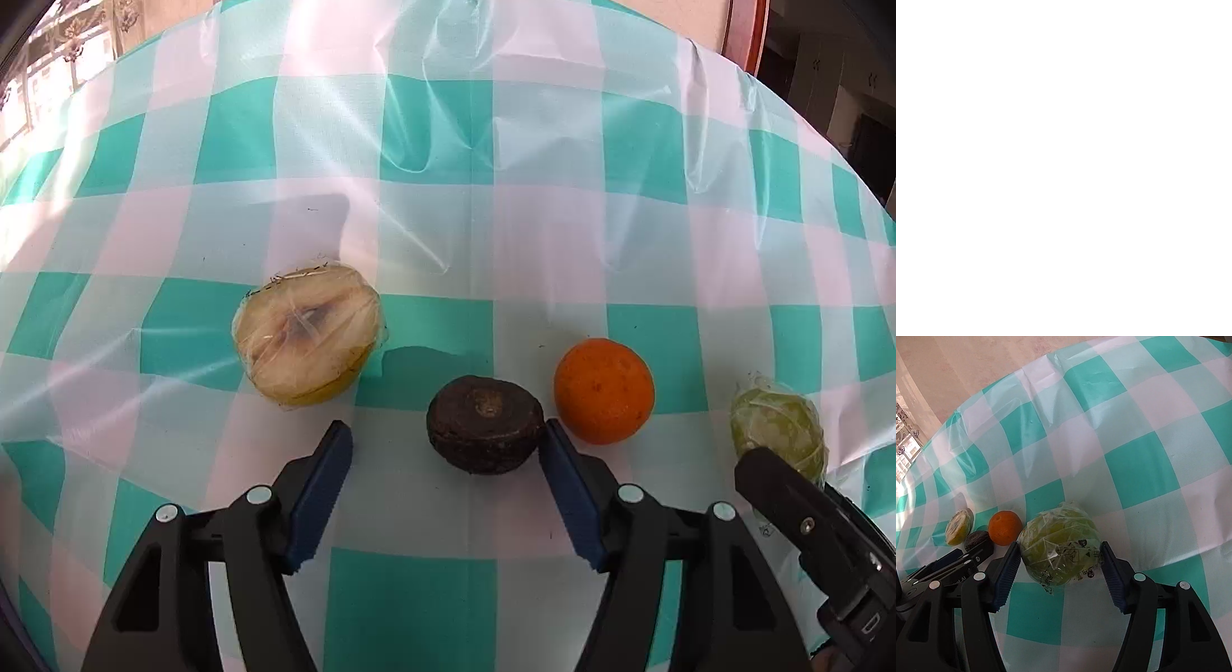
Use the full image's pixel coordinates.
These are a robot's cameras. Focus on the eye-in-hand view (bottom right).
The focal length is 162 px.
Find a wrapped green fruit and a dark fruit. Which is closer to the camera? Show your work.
Wrapped green fruit: at (1061, 554), depth ~ 9.0 cm
Dark fruit: at (977, 539), depth ~ 18.2 cm
Comparison: 9.0 < 18.2
Answer: wrapped green fruit
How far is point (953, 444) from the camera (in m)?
0.22
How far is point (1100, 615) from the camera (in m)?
0.10
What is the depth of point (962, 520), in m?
0.23
